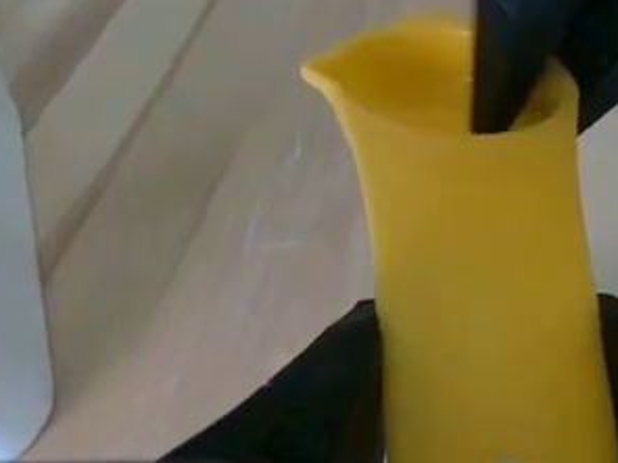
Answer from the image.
1. camera to the surface at <218, 61> distance pls
0.354m
2. Between the surface at <226, 445> and the surface at <205, 313>, which is nearer the lens?
the surface at <226, 445>
3. Depth estimate for the surface at <172, 372>, please.
0.268m
